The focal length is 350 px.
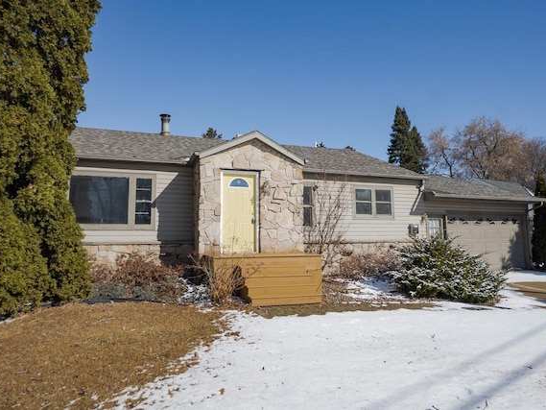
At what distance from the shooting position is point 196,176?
9336mm

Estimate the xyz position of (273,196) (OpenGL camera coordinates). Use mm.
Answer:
(29, 230, -9189)

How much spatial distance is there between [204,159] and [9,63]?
4.15m

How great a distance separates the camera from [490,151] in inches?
1275

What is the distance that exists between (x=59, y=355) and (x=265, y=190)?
5940 millimetres

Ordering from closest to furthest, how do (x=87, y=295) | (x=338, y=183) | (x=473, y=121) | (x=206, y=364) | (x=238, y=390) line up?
(x=238, y=390) < (x=206, y=364) < (x=87, y=295) < (x=338, y=183) < (x=473, y=121)

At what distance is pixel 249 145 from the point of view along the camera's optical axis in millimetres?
9107

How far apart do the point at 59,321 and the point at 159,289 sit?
223 centimetres

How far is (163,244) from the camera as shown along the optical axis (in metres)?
9.38

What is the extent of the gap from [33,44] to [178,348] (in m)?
5.99

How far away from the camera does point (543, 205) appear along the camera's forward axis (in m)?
14.0

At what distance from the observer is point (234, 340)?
14.9ft

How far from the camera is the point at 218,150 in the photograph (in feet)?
29.0

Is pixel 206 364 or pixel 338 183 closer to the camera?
pixel 206 364

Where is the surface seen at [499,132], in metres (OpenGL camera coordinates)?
(21.15, 6.72, -31.93)

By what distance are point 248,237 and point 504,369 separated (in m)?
6.33

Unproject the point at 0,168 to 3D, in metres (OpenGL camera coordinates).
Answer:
(-4.18, 0.56, -5.39)

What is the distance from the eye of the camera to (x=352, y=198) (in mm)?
11282

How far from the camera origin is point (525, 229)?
14.0 metres

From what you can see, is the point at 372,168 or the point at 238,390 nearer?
the point at 238,390

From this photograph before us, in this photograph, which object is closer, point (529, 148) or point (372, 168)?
point (372, 168)

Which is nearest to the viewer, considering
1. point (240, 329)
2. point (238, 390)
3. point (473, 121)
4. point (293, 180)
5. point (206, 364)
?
point (238, 390)

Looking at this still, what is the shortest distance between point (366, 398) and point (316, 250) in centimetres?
737
